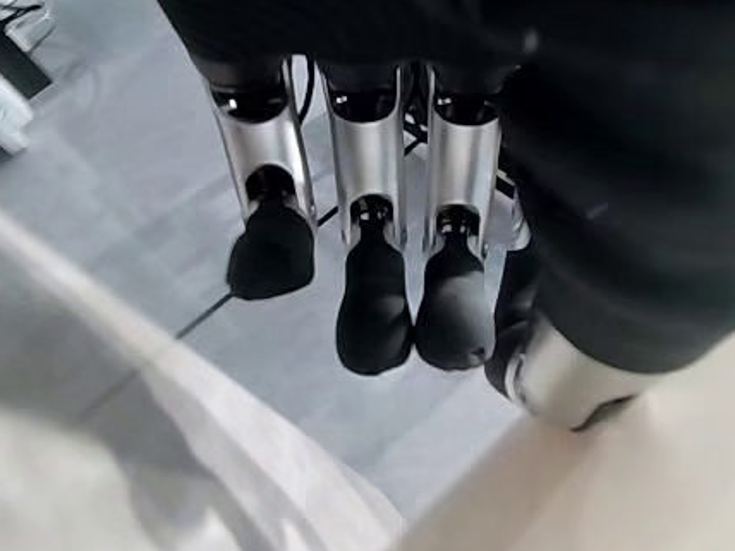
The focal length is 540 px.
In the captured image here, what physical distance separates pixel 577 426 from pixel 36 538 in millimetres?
74

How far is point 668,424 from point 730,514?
1.6 cm

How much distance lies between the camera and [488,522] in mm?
84

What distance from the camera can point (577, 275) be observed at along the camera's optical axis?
62 mm

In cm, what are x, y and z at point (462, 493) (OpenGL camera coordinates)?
(1.7, -3.9, -9.3)

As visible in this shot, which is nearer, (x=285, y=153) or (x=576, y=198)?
(x=576, y=198)

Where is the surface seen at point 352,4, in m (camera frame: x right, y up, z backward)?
(-0.001, 0.032, -0.067)

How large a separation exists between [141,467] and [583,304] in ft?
0.173

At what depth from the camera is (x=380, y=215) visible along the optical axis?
15.8 cm

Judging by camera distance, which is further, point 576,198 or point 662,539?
point 662,539

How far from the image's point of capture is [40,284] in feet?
0.213

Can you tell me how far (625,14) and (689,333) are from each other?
1.45 inches

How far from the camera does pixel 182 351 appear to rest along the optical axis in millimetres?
104

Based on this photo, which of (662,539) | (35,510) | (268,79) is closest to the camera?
(35,510)

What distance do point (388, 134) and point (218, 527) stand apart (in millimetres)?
110

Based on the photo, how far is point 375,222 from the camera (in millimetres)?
158

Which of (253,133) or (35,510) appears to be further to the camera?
(253,133)

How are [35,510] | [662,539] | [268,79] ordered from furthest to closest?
[268,79], [662,539], [35,510]

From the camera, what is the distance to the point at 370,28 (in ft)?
0.232

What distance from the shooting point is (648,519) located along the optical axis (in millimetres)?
79

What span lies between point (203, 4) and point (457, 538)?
3.38 inches

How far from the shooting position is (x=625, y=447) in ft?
0.288

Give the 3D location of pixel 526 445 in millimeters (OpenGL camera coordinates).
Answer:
(29, -31, -93)
